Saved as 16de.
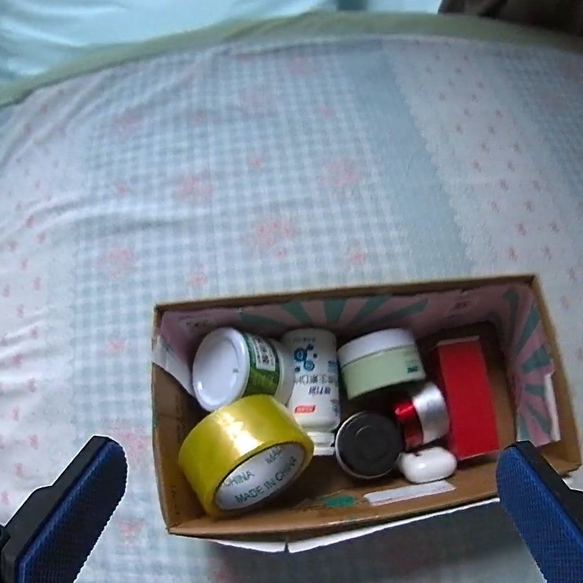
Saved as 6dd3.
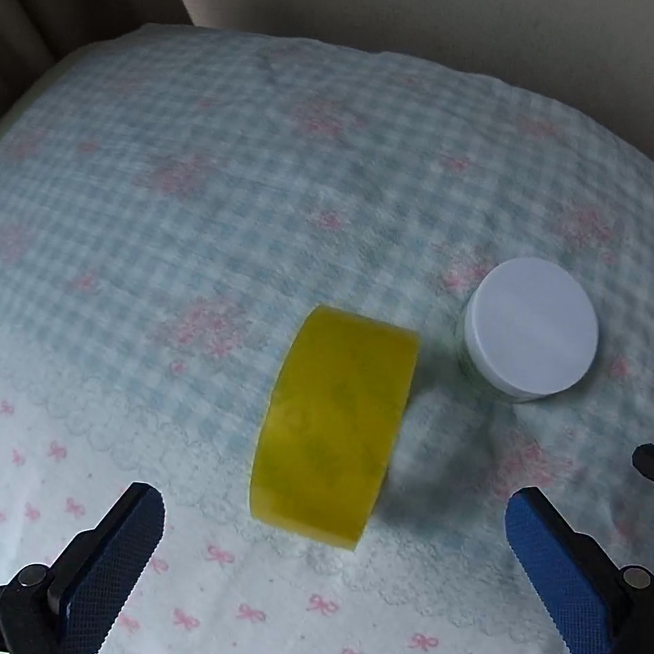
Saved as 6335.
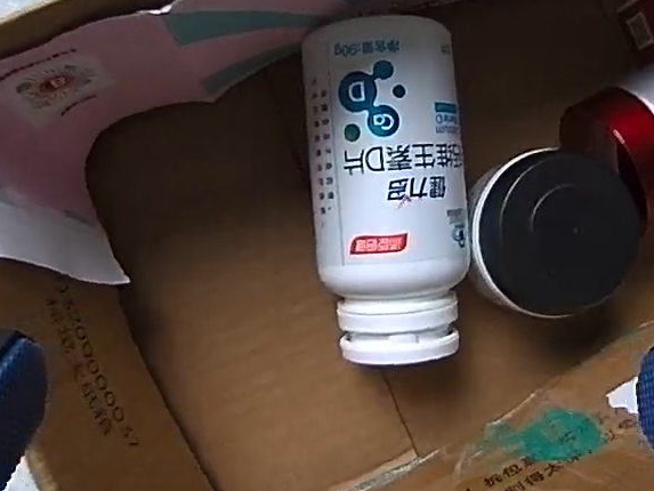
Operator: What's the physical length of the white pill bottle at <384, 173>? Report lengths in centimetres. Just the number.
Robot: 11.5
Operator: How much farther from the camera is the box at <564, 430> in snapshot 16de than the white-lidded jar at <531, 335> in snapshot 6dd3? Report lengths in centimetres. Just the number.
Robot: 13.2
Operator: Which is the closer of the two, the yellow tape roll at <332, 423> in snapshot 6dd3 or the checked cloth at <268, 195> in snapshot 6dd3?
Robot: yellow tape roll
